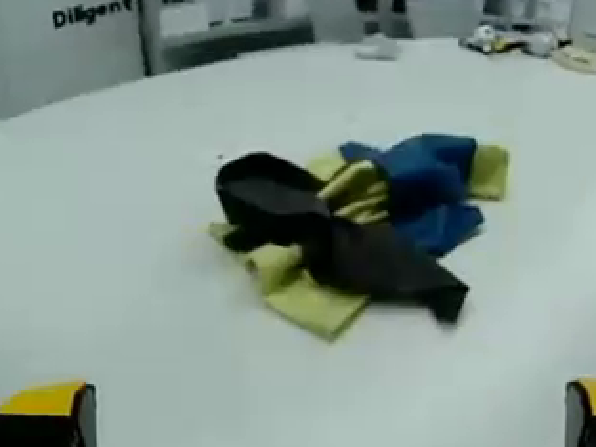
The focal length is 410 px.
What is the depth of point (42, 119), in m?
0.73
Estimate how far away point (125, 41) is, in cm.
217.4
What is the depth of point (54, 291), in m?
0.31
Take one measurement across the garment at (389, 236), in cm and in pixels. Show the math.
True size: about 23.5 cm
Edges: (236, 251), (475, 228)
Size in pixels = sqrt((475 - 236)^2 + (251 - 228)^2) = 240 px
